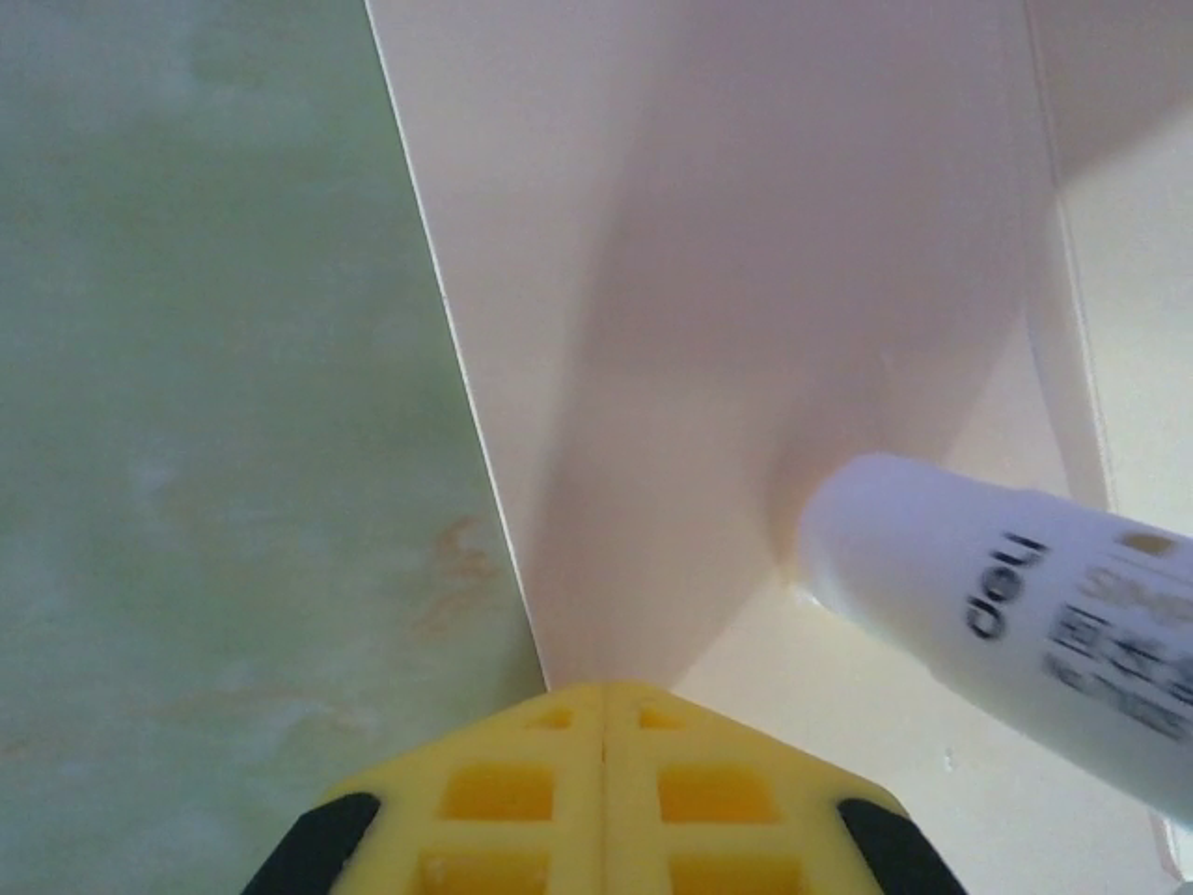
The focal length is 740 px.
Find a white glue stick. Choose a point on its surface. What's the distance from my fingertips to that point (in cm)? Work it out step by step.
Where the fingertips would meet: at (605, 676), depth ~ 9.5 cm
White glue stick: at (1046, 606), depth ~ 7.0 cm
Forward = object depth - fingertip depth = 7.0 - 9.5 = -2.5 cm
Right of the fingertips ~ 4.2 cm
Down from the fingertips ~ -1.4 cm
Distance = sqrt(forward**2 + right**2 + down**2) = sqrt((-2.5)**2 + 4.2**2 + (-1.4)**2) = 5.1 cm
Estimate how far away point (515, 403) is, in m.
0.09
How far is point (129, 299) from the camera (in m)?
0.07
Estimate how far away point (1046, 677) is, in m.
0.07
